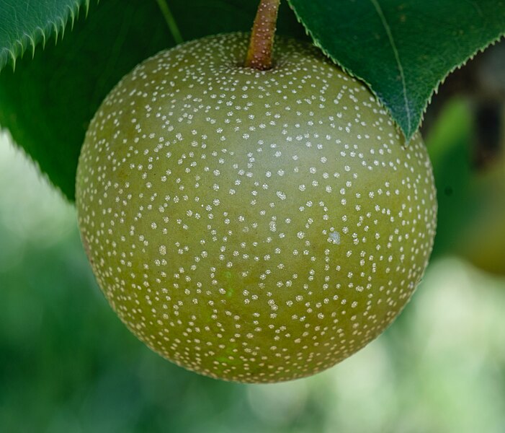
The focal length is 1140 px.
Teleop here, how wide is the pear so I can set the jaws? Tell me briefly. About 83 mm, judging by the image.
